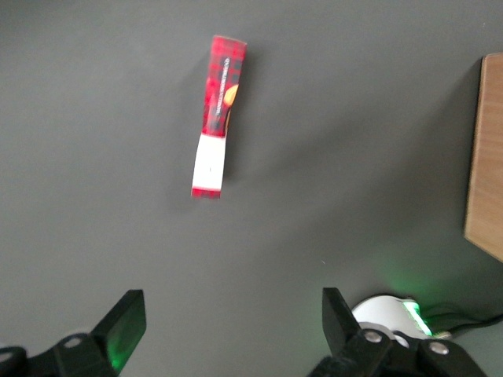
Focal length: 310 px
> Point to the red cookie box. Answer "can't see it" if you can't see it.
[218, 118]
